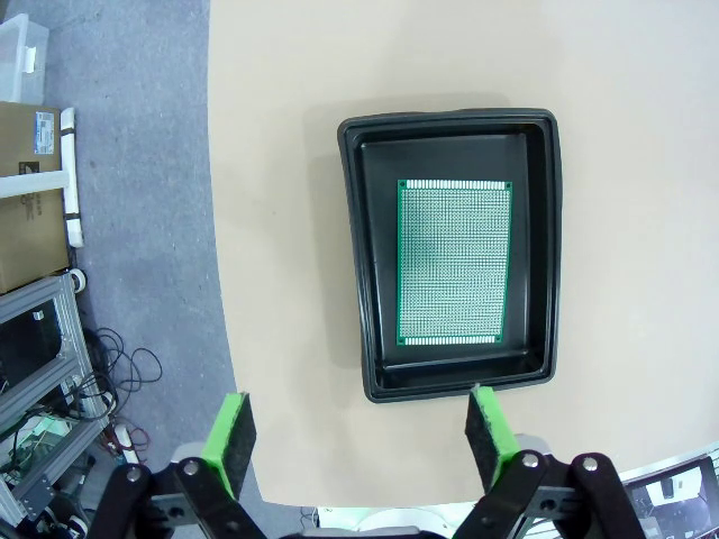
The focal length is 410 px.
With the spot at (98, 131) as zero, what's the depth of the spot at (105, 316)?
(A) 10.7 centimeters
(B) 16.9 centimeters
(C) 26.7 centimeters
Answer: B
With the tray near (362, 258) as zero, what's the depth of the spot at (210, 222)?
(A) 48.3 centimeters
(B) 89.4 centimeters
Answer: B
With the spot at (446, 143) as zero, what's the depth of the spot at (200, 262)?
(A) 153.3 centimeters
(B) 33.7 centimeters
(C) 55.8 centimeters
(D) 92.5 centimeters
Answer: D
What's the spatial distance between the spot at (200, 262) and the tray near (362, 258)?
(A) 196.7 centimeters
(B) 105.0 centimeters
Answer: B
